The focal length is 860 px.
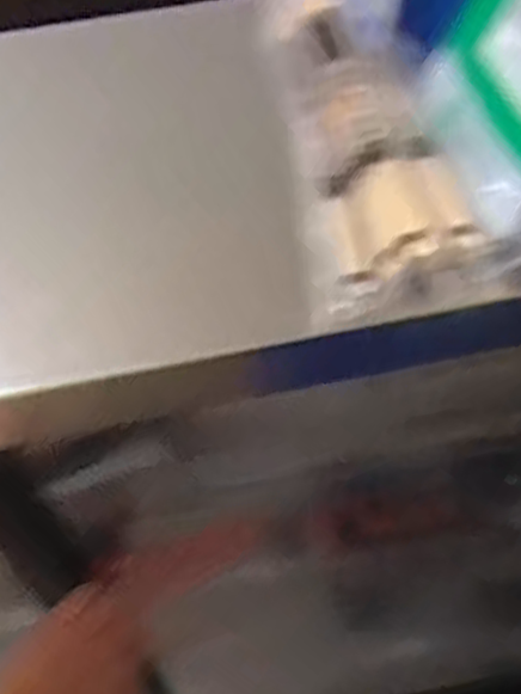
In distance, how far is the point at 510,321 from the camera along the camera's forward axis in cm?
40.0

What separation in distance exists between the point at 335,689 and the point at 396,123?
843 mm

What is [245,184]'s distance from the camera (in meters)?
0.581

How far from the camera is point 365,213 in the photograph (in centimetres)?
40.8

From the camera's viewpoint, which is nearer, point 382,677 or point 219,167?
point 219,167

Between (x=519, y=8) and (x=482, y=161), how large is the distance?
65mm

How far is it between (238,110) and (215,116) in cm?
2.3

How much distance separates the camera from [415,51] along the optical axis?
1.439 feet

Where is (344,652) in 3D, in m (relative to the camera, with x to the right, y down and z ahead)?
(0.106, 0.387, 1.053)

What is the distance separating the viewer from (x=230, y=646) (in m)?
1.023

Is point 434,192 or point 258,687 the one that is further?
point 258,687

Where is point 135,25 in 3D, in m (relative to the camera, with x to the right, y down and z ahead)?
(-0.073, -0.191, 0.553)

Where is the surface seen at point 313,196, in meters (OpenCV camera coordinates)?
(0.026, -0.071, 0.425)

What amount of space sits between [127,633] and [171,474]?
0.149 metres

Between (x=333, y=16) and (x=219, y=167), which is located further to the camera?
(x=219, y=167)

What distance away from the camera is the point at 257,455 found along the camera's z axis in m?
0.651

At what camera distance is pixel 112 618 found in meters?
0.538

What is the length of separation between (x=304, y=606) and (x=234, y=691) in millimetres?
163

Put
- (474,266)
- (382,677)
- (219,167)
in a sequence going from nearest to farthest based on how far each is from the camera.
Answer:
(474,266) < (219,167) < (382,677)

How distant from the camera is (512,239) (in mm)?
388

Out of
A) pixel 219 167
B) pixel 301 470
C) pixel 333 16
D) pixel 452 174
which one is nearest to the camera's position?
pixel 452 174

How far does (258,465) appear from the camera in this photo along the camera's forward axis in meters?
0.663

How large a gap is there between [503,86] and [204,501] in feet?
1.297
